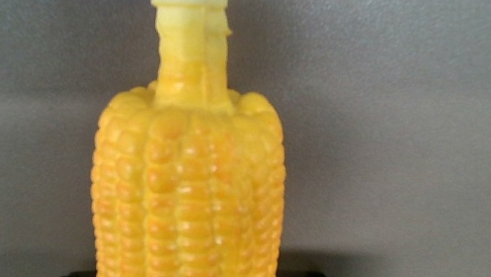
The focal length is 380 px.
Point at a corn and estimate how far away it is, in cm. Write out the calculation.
Location: (190, 172)
Edge pixels: (92, 169), (284, 169)
Span in pixels = 284 − 92 = 192 px
Actual span ≈ 5.2 cm
Distance = focal length × actual span / span in pixels = 380 × 5.2 / 192 = 10.3 cm
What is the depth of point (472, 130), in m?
0.124
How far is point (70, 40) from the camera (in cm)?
11.7
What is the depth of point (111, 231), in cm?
10.1
